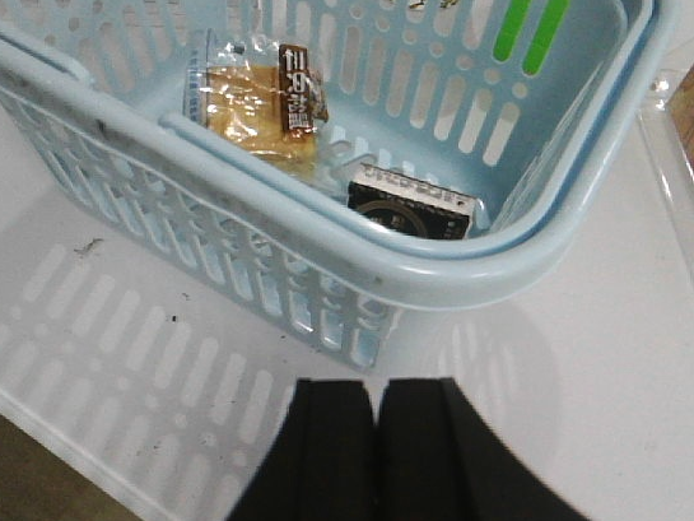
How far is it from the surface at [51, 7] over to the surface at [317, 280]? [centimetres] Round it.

~22 cm

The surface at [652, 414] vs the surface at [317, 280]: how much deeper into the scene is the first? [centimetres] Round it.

~10 cm

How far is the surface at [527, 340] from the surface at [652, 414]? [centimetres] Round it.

~8 cm

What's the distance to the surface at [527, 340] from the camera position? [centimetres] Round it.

~39 cm

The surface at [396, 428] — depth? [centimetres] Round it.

~10 cm

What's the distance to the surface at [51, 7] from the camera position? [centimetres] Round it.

~35 cm

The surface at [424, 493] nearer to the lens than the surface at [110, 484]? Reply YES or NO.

YES

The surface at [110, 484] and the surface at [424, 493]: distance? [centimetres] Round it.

~29 cm

